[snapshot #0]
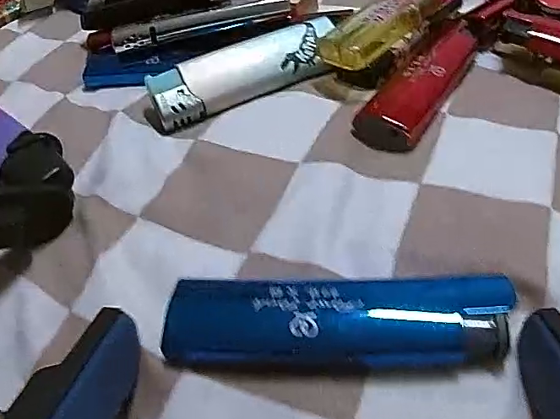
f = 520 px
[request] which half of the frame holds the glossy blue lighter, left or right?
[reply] right
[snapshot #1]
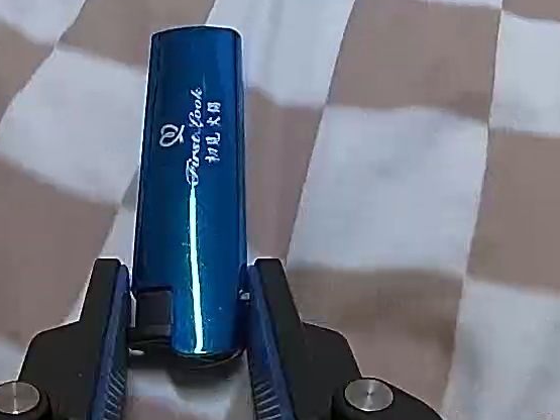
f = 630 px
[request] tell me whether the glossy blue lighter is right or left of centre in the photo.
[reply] left
